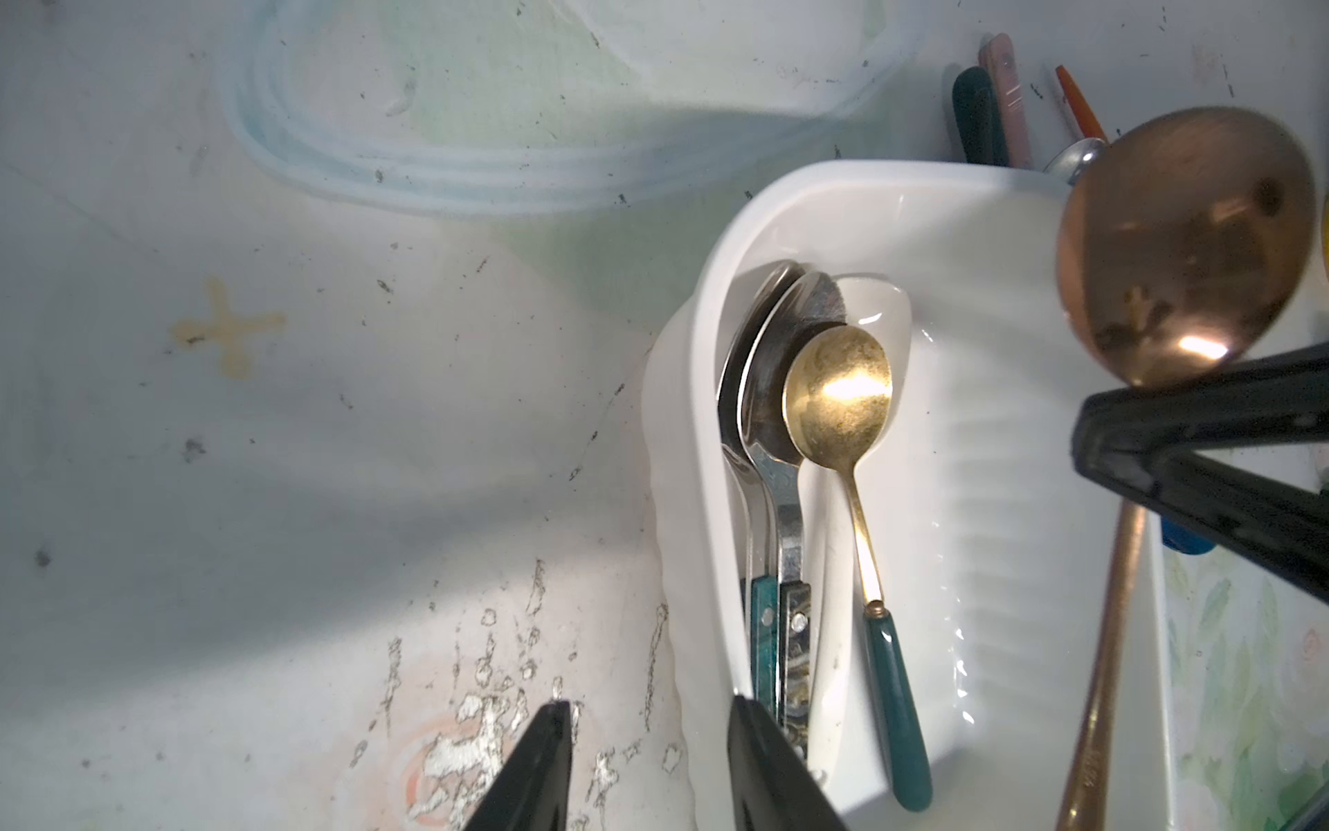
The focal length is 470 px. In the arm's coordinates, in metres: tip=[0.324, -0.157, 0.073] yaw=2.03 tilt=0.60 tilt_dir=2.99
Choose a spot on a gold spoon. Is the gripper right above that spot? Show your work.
Gold spoon: pixel (839, 395)
Spot straight below the gripper: (581, 605)
Gap right in the picture ≈ 0.078 m
Gap up in the picture ≈ 0.064 m
Picture right, in the arm's axes = (cos(yaw), sin(yaw)) = (cos(2.03), sin(2.03)) = (-0.443, 0.896)
Picture up, in the arm's axes = (-sin(yaw), cos(yaw)) = (-0.896, -0.443)
Move = gap right * picture right + gap up * picture up = 0.078 * (-0.443, 0.896) + 0.064 * (-0.896, -0.443) = (-0.092, 0.042) m
Goal = tip + move = (0.324, -0.157) + (-0.092, 0.042) = (0.232, -0.115) m
Length of the move = sqrt((-0.092)^2 + 0.042^2) = 0.101 m
Lined up (within 0.02 m)? 0.101 >= 0.02, so no
